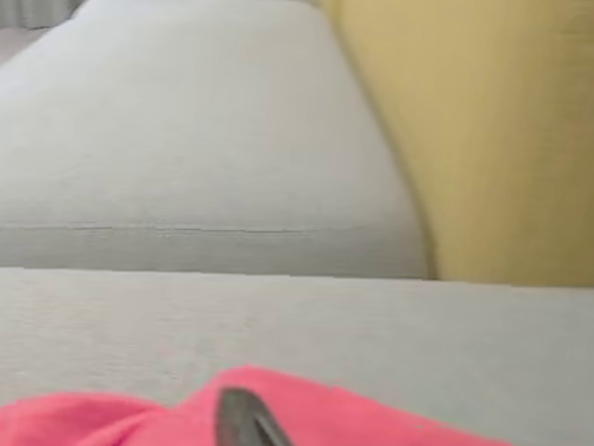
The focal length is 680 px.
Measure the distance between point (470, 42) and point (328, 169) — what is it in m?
0.138

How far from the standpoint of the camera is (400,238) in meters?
0.617

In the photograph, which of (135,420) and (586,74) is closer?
(135,420)

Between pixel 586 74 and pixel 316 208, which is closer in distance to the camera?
pixel 586 74

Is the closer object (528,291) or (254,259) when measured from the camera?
(528,291)

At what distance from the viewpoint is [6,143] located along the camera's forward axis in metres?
0.663

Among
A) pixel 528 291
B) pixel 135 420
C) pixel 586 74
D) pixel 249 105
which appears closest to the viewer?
pixel 135 420

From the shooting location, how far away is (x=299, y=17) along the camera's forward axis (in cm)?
136.5

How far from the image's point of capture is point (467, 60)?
63.1 centimetres

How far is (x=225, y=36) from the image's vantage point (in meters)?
1.115

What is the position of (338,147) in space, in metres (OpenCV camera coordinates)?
(0.034, -0.068, 0.713)

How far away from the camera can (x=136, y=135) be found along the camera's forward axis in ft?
2.231

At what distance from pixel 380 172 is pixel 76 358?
425 millimetres

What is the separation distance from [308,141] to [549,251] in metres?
0.245

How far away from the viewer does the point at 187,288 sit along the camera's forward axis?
15.47 inches

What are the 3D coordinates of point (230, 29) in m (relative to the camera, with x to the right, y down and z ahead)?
(-0.108, -0.299, 1.160)

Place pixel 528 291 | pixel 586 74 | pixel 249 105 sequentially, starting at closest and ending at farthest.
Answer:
pixel 528 291, pixel 586 74, pixel 249 105

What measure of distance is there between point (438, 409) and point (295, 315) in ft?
0.311

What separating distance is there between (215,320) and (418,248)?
307 millimetres

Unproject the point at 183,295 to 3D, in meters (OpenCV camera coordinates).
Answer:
(-0.060, 0.038, 0.380)

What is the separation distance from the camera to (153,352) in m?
0.317

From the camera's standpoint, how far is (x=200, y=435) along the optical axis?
181 millimetres

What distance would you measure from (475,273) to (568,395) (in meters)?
0.272
